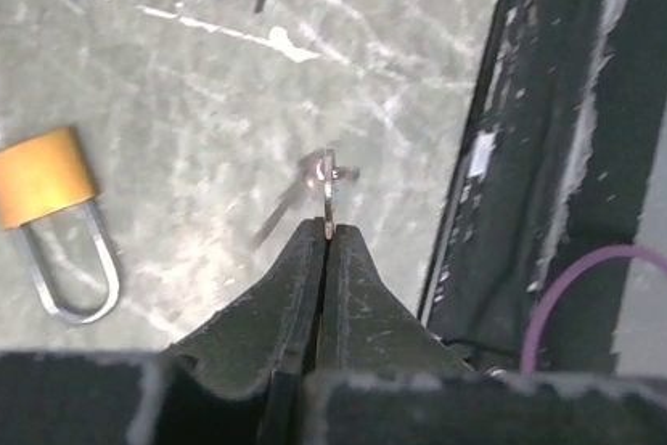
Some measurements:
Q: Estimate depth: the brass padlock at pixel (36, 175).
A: approximately 15.8 inches
